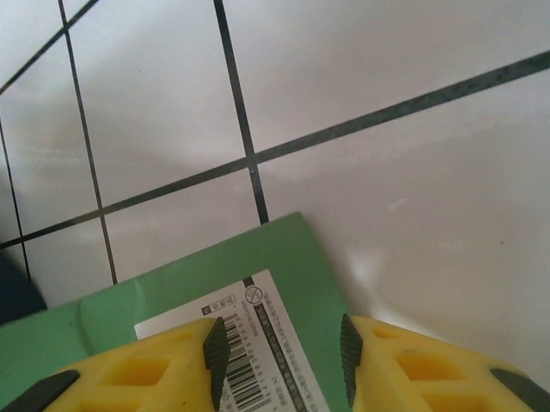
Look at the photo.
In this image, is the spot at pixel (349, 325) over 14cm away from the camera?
No.
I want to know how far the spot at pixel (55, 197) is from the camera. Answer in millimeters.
Approx. 201mm.
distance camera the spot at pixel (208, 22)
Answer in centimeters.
Approx. 13cm.
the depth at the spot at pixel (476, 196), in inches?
Approx. 3in.
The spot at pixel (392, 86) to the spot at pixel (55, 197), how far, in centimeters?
Approx. 20cm.
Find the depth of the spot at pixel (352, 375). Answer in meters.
Approx. 0.08m.
